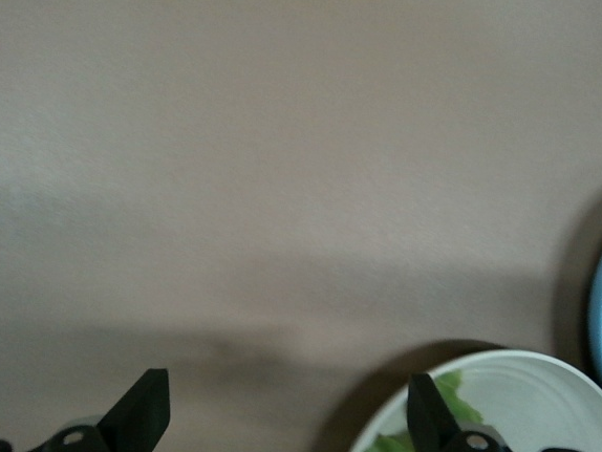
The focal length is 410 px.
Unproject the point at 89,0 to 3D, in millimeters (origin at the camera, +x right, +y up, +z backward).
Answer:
(-103, 110, -204)

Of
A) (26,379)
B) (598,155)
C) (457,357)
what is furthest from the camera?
(598,155)

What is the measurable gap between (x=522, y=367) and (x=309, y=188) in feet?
0.517

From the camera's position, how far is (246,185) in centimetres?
21.6

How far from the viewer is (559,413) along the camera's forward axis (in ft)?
0.770

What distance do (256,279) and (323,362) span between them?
0.194 feet

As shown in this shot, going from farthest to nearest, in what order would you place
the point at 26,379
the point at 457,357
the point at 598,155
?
1. the point at 598,155
2. the point at 457,357
3. the point at 26,379

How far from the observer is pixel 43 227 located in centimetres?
19.8

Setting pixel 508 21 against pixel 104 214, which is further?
pixel 508 21

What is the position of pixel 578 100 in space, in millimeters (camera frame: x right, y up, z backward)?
(177, 80, -254)

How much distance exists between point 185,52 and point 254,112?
4.5cm

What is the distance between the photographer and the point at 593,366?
0.253m

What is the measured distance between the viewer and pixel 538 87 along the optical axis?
24.9 cm

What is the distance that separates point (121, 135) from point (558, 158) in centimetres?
25.6

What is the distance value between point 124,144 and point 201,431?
0.152 m

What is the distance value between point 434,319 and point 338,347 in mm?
60

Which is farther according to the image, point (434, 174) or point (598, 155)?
point (598, 155)

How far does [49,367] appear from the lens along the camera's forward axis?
0.646 feet

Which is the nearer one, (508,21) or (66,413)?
(66,413)

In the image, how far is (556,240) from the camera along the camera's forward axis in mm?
249

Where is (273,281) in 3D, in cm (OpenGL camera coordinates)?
(-1.5, -3.0, -21.7)

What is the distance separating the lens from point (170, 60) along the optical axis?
21.0cm

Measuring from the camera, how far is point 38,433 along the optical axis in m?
0.195
